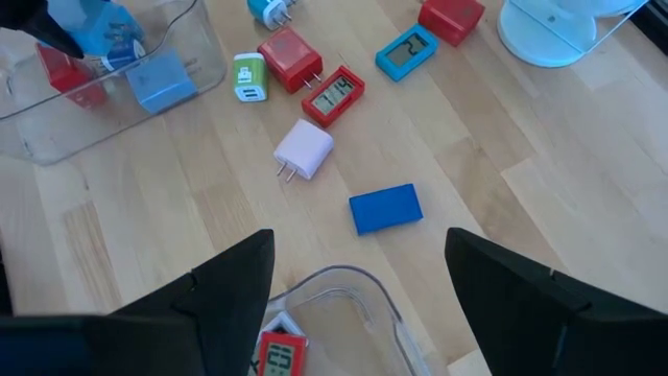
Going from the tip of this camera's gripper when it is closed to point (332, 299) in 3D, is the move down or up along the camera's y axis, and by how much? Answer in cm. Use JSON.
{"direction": "down", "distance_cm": 8.4}

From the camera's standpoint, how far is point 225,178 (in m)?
0.344

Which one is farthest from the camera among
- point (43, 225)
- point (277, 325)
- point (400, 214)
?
point (43, 225)

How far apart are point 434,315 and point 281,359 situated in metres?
0.138

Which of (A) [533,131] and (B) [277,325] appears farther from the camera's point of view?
(A) [533,131]

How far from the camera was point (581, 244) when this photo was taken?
314 mm

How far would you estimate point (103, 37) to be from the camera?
31.0 centimetres

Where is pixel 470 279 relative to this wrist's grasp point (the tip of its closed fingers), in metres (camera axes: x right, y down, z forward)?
(0.027, 0.007, -0.018)

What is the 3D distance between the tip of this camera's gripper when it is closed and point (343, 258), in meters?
0.214

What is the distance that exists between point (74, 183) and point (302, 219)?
241 millimetres

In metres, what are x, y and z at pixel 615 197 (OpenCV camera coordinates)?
(0.275, 0.011, 0.326)

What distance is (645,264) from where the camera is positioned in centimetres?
30.7

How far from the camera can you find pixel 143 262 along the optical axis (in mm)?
321

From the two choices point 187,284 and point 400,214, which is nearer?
point 187,284

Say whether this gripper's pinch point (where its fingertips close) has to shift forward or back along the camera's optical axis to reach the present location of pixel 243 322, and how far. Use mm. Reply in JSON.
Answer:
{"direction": "back", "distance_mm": 30}

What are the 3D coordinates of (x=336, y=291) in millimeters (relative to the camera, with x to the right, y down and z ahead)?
(3, 96, 308)

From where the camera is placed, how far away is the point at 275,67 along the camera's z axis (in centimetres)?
35.6

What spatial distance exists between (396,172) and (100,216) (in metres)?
0.299

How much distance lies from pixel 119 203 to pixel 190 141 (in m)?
0.093

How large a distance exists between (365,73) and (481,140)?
14.3 cm

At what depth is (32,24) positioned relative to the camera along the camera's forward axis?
0.251 metres

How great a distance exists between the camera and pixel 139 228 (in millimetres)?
331

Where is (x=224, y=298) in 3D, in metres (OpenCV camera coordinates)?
(-0.022, 0.023, 0.069)

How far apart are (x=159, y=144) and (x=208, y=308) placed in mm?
344

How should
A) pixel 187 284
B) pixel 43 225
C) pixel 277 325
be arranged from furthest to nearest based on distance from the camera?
pixel 43 225, pixel 277 325, pixel 187 284

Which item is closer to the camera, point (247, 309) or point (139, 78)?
point (247, 309)

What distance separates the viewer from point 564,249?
12.34 inches
